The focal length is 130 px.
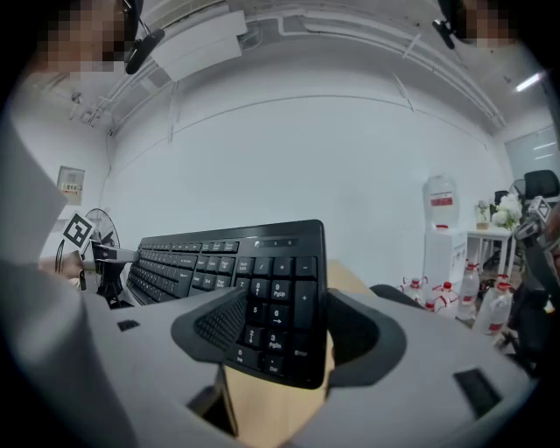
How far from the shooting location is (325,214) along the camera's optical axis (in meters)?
0.849

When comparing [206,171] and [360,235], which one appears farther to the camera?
[206,171]

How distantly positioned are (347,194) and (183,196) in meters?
1.327

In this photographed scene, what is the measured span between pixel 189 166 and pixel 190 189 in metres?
0.218

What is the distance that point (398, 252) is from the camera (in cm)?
77.3

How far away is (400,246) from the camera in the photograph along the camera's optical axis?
77.1 centimetres

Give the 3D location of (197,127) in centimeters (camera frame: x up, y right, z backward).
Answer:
(94.3, -78.0, -97.7)

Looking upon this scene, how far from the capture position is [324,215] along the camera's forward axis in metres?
0.851

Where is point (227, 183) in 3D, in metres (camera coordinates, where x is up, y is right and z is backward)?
(0.318, -0.384, -0.943)

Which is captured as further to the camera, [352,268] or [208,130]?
[208,130]

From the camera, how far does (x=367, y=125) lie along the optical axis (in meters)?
0.780

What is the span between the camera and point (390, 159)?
0.767 metres

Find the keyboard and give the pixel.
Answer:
[280,305]

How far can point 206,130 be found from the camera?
96.3 cm

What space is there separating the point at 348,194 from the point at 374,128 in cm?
64.3

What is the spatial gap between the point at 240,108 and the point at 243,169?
2.051ft

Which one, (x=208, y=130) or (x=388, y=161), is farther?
(x=208, y=130)

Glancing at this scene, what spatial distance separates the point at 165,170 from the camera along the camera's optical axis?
3.390ft
